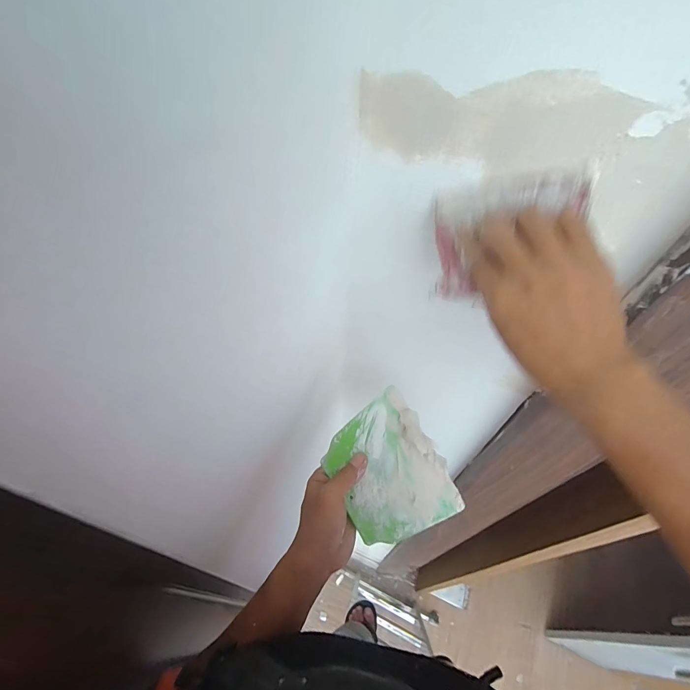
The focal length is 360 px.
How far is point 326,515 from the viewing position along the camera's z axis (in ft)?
1.27

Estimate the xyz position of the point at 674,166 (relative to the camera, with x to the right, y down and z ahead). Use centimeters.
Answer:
(23.9, -13.0, 26.3)

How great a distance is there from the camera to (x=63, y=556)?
0.30 meters

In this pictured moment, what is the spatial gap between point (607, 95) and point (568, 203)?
0.237 ft

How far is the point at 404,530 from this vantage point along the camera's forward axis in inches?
16.93

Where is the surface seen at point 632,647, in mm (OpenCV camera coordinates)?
(1364, 1437, 1724)

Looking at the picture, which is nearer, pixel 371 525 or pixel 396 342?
pixel 371 525

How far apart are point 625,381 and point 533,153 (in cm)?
18.7

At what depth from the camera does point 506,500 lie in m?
0.82

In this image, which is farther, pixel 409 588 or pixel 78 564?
pixel 409 588

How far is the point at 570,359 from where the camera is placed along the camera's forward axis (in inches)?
9.81

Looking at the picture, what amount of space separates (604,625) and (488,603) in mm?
536

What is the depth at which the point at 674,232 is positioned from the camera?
11.61 inches

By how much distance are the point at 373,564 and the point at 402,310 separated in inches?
75.48

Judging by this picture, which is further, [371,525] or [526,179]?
[371,525]

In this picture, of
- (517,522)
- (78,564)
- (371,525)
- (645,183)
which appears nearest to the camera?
(645,183)

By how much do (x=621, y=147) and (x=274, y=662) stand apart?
0.47 meters

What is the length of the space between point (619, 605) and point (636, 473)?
2.27m

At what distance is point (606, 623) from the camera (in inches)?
71.19

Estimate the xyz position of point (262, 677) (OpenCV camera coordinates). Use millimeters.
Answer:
(-62, 251, 275)

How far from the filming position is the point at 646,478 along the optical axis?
22.7 centimetres

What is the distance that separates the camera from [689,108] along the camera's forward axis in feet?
0.78

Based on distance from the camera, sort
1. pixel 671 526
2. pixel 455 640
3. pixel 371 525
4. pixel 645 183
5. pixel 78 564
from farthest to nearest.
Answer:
pixel 455 640, pixel 371 525, pixel 78 564, pixel 645 183, pixel 671 526
